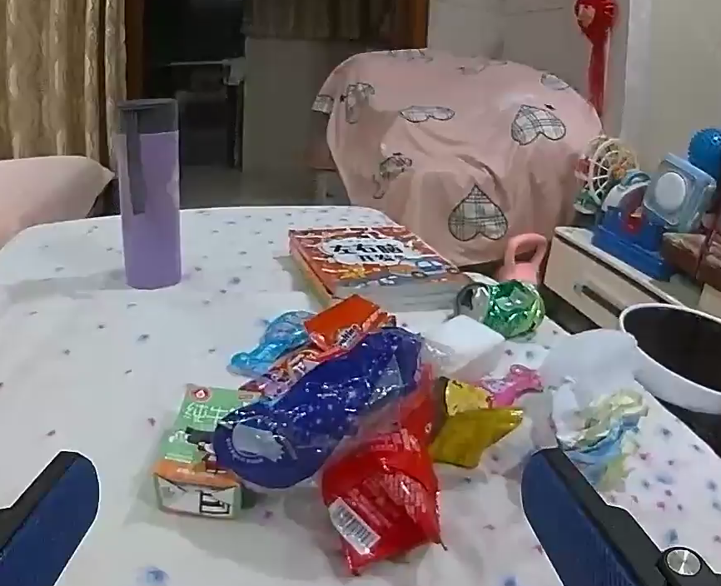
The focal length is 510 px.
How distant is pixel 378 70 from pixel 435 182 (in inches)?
31.94

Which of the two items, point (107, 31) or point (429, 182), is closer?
point (429, 182)

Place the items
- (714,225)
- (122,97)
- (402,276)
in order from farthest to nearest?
(122,97) → (714,225) → (402,276)

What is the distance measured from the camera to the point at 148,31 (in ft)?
10.012

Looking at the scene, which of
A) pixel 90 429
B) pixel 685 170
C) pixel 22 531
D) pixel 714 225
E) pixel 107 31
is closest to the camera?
pixel 22 531

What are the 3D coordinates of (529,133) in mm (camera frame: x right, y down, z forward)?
(574, -529, 1599)

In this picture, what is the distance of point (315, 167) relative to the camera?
10.042 feet

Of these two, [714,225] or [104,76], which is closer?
[714,225]

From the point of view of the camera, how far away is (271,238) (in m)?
0.669

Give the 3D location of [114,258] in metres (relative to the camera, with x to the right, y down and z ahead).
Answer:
(-0.293, -0.043, 0.565)

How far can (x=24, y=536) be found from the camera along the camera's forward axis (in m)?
0.067

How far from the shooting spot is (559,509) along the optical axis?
8.9 centimetres

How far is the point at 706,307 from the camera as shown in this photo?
1.048m

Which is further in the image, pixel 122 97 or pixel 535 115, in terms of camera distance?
pixel 122 97

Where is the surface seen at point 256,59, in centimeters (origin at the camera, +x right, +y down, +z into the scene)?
(-70.4, -166.8, 334.2)

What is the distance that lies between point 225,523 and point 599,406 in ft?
0.756

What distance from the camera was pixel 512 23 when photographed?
2.264 metres

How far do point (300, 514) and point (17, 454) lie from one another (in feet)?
0.607

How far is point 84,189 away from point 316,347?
66.72 inches

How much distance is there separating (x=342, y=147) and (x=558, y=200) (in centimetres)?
92.1

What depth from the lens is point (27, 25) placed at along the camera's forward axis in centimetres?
168.9

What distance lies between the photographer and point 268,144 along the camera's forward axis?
3.585m

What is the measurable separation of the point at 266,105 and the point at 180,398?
3.489m
